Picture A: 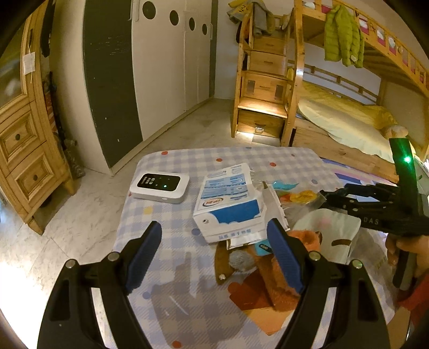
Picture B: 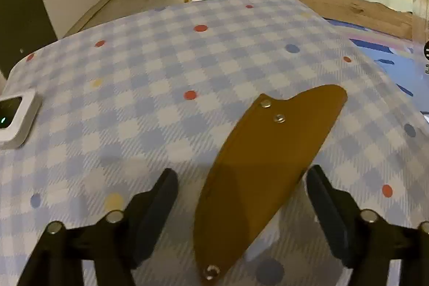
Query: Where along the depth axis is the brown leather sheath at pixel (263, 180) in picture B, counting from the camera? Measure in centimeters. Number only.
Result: 12.0
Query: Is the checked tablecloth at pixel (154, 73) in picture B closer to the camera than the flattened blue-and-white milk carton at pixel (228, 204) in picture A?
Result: No.
